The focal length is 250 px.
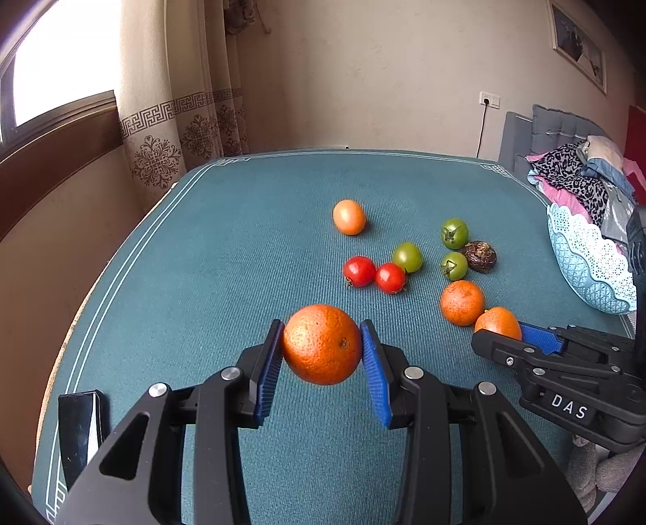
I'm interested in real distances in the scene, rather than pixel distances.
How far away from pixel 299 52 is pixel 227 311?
4.631 feet

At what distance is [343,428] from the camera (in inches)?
5.43

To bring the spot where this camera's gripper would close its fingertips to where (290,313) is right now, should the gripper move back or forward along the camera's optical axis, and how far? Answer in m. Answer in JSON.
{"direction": "forward", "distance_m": 0.077}

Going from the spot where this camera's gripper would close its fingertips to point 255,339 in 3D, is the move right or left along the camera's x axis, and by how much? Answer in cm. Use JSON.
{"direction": "left", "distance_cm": 5.2}

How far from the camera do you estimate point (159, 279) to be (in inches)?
9.30

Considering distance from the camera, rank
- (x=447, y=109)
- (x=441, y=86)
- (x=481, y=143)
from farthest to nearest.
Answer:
1. (x=481, y=143)
2. (x=447, y=109)
3. (x=441, y=86)

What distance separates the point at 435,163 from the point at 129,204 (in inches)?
29.57

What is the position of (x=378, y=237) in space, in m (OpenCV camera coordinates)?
(0.066, -0.032, 0.279)

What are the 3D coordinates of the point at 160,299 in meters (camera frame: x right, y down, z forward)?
(-0.164, 0.035, 0.216)

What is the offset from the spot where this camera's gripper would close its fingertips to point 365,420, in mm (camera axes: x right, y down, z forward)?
(30, 69, 10)

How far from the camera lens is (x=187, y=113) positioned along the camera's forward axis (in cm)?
55.4

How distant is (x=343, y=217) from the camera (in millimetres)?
267

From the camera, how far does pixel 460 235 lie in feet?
0.799

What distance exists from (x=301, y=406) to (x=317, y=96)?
56.89 inches

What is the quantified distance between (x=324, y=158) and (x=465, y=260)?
14.23 inches

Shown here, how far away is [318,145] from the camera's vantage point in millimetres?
1359

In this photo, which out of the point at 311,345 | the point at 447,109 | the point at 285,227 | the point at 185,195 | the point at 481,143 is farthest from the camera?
the point at 481,143

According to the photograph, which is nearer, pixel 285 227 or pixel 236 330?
pixel 236 330

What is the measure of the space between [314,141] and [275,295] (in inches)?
53.35

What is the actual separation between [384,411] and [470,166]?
0.599 metres

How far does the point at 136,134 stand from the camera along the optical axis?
0.414 meters

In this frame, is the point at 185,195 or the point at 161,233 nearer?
the point at 161,233

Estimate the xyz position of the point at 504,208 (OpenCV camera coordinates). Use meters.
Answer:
(0.315, -0.096, 0.333)

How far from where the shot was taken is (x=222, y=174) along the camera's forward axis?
0.429 metres

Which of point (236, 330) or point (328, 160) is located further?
point (328, 160)

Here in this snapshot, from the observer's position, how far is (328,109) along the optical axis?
3.981 ft

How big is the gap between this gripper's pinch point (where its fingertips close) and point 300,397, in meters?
0.063
